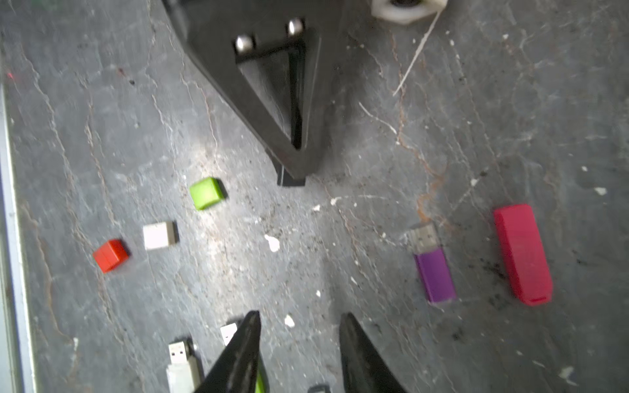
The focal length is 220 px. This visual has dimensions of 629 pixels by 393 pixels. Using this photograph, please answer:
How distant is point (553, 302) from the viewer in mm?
145

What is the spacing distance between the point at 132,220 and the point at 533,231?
27.3 centimetres

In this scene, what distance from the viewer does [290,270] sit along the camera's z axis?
0.156 metres

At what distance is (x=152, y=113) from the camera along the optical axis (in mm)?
165

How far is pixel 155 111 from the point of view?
6.48 inches

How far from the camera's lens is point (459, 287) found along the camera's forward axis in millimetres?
149

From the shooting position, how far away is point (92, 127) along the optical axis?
16.8cm

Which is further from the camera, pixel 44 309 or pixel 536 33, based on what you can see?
pixel 44 309

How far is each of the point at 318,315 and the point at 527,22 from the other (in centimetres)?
23.3

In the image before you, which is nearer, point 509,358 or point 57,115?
point 509,358

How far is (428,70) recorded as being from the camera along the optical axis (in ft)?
0.499

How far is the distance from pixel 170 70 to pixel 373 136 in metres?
0.155

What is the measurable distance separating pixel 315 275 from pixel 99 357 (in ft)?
0.563

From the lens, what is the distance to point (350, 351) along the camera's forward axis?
7.3 centimetres

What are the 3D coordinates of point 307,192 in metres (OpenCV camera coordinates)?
(0.002, -0.003, 0.156)

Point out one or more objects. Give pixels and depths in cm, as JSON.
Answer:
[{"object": "uncapped purple usb drive", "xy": [433, 269], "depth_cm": 14.2}, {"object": "pinkish-red usb drive", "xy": [523, 252], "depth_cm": 13.8}]

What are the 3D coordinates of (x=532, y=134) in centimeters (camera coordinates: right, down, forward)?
(15.3, -3.9, 14.7)
